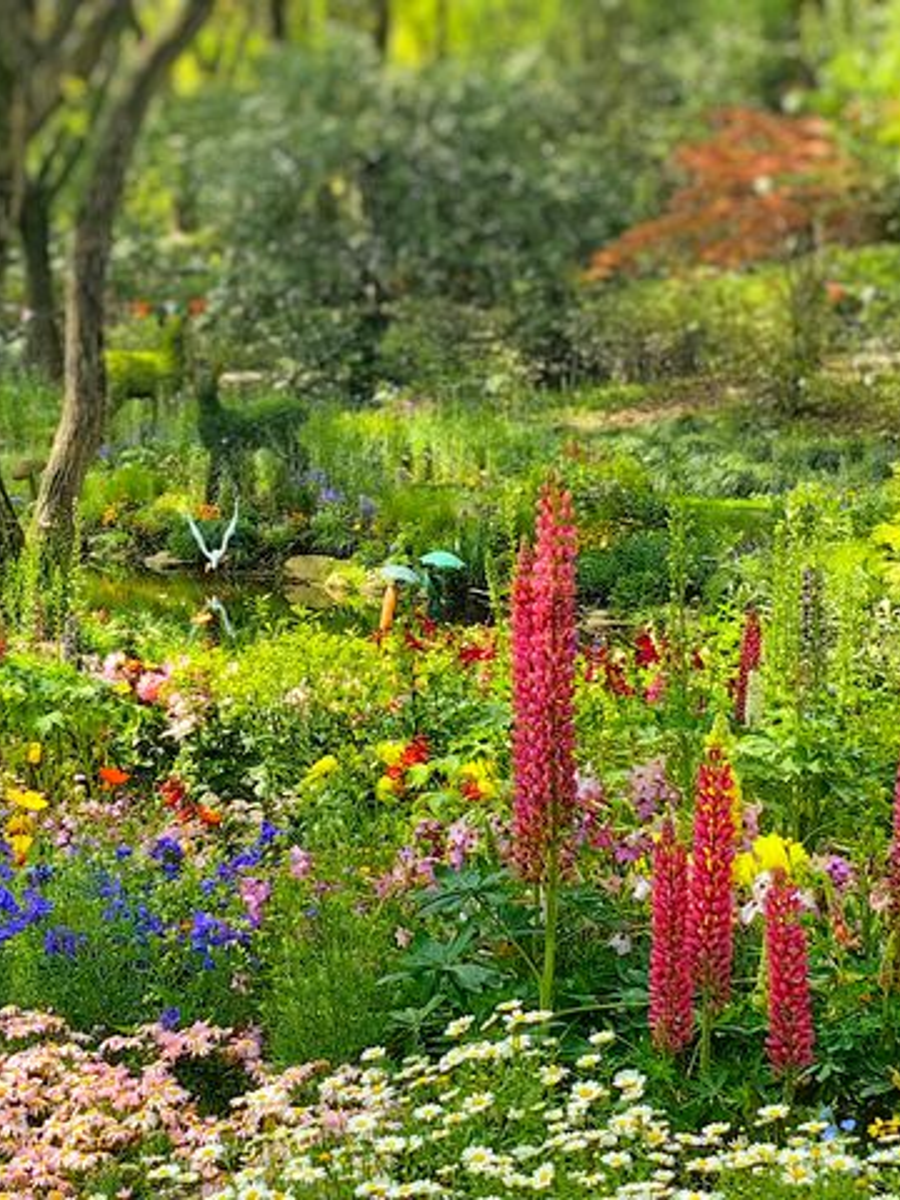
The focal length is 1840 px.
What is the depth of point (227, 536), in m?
8.27
